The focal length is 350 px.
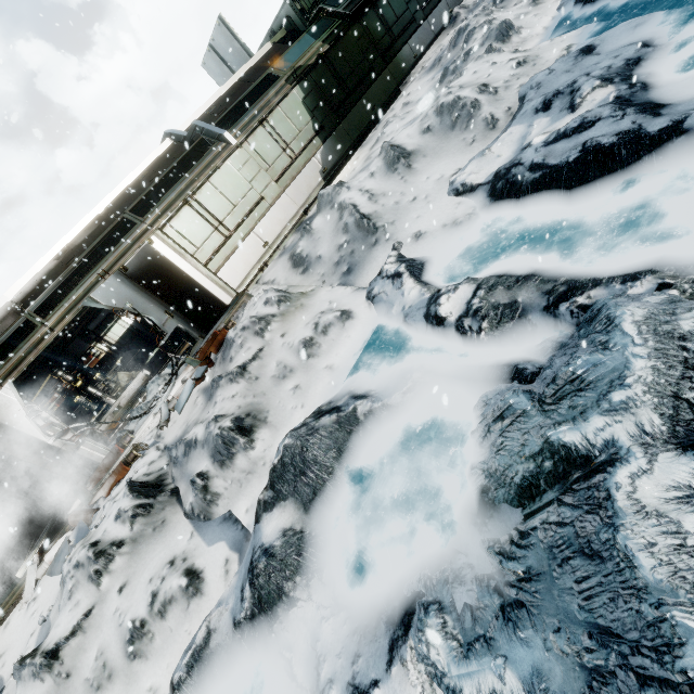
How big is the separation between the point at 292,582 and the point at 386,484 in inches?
60.5

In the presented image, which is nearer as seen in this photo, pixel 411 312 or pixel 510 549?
pixel 510 549

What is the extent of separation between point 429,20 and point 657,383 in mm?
18799

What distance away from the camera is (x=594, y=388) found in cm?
268

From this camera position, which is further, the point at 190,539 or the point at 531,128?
the point at 531,128

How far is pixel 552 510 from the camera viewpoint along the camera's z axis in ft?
8.49

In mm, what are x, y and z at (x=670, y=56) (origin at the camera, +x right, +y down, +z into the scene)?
(4999, -4480, 5359)

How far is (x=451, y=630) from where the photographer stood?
105 inches

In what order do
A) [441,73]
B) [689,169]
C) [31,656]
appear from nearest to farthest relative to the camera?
[689,169], [31,656], [441,73]

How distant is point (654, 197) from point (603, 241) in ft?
2.29

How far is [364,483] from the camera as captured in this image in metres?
4.51

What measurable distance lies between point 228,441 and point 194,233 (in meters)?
6.68

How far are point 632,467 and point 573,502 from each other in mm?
463

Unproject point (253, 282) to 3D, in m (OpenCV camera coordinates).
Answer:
(-2.94, -2.02, 10.87)

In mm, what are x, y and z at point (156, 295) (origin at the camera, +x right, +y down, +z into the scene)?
(-5214, -1411, 9508)

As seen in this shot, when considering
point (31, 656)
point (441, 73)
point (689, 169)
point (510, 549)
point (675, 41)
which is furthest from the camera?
point (441, 73)

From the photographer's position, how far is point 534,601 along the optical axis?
2.41 metres

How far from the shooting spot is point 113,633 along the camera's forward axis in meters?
4.93

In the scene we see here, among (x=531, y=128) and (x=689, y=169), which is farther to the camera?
(x=531, y=128)

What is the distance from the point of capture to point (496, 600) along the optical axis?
8.52 ft

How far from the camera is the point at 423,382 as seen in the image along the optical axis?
4707mm

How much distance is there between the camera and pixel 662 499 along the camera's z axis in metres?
2.09

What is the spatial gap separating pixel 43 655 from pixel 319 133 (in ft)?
46.1
